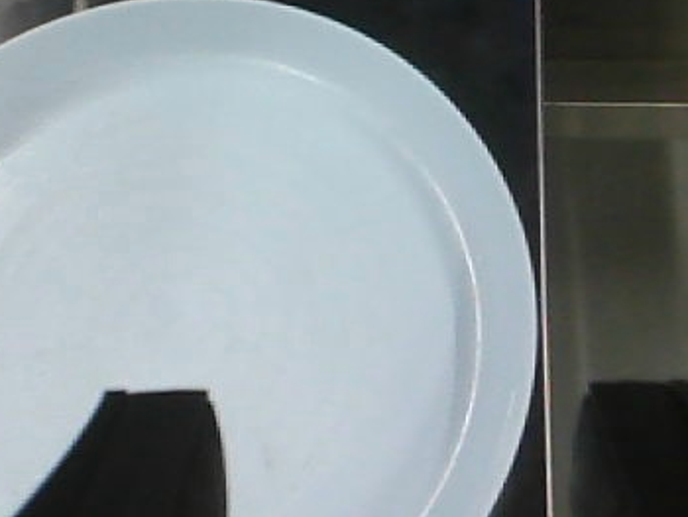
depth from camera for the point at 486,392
About 24.1 cm
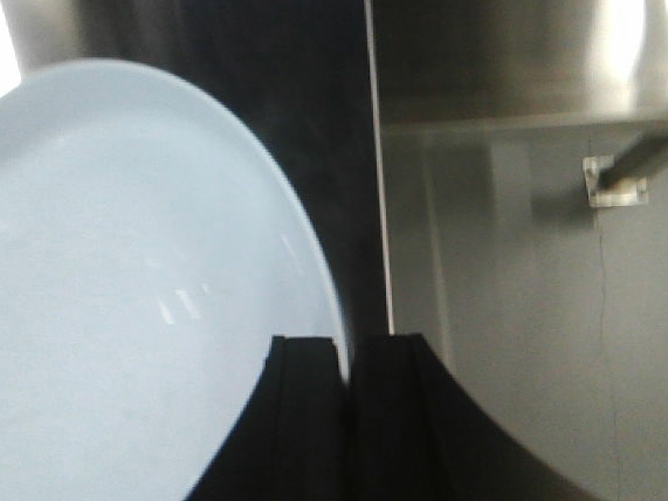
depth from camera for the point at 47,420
About 19.7 cm
